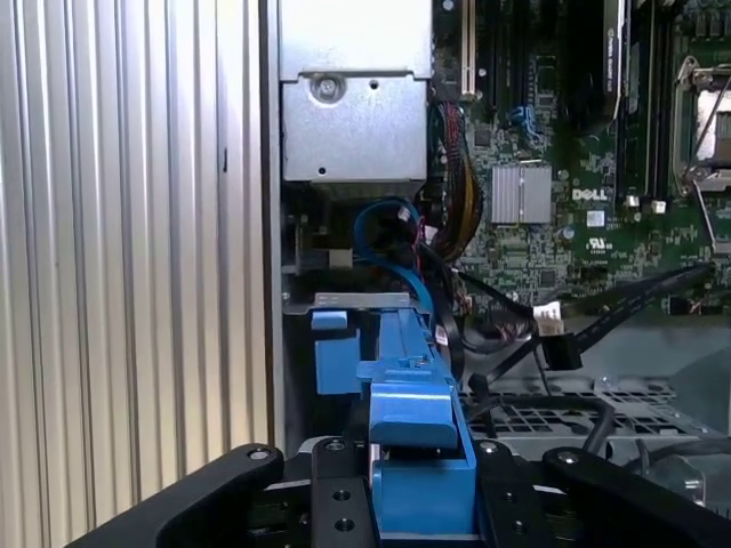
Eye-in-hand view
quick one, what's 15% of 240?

15% of 240 is 36.

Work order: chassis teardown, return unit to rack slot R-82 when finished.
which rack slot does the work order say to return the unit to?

It goes back to rack slot R-82.

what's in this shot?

A gripper is at a blue plastic bracket inside an open computer chassis, with cables, a metal box and a green circuit board nearby, next to a ribbed metallic surface.

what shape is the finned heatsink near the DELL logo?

It's roughly square with straight parallel fins.

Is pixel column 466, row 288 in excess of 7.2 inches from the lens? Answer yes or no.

Yes.

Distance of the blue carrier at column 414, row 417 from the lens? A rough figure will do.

4 inches.

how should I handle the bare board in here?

By the edges, power off, wearing an ESD strap.

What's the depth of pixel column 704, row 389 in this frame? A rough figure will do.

11 inches.

